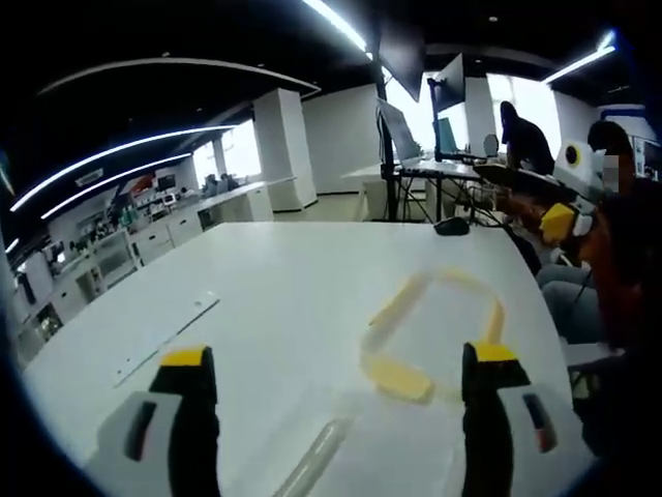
How far back from the lens is point x=429, y=71, in centimetres? Digits only. 292.7
please estimate depth for point x=321, y=424
[centimetres] Digits only. 15.5
Okay, point x=324, y=388 versus point x=330, y=266: which one's closer to the camera? point x=324, y=388
How much distance separates the camera from point x=229, y=401, in centimetres? Digits only. 17.9
What is the Euclidean distance between point x=330, y=266 and point x=229, y=401, in centimetres? Digits only. 31.1
Find the distance between point x=354, y=272 and the camera. [centimetres] Digits only. 40.3
What's the range from the camera to point x=494, y=356, in centimetres? Digits only. 6.6
